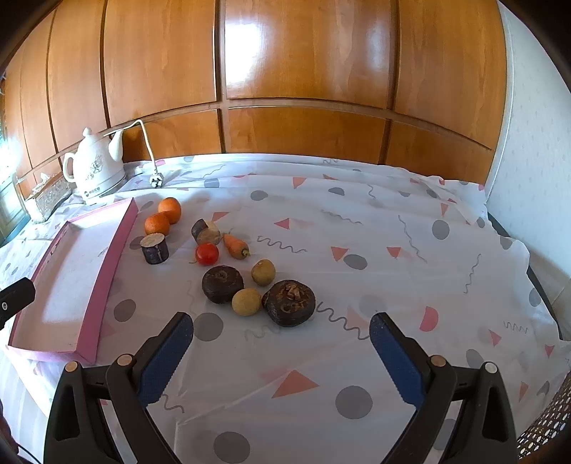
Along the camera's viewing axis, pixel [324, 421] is 12.4 cm out.
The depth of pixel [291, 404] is 13.5 cm.
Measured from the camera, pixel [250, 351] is 17.2 cm away.
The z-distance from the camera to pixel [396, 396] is 13.2 cm.
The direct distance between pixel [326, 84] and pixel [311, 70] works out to 4.4 cm.
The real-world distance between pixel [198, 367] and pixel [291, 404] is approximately 8.2 cm.
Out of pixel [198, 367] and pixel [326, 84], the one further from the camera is pixel [326, 84].
